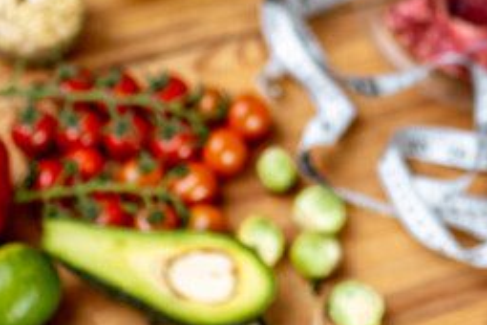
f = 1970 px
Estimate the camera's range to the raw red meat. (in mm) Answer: 1121 mm
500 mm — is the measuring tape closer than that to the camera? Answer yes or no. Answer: No
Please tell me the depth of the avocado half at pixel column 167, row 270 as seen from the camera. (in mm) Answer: 991 mm
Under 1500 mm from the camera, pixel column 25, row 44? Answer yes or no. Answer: Yes
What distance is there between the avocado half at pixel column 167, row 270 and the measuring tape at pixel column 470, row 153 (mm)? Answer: 182 mm
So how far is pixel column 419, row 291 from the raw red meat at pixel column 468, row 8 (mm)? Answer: 171 mm
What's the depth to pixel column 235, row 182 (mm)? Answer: 1066 mm
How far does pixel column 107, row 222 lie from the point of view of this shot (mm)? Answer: 1027 mm
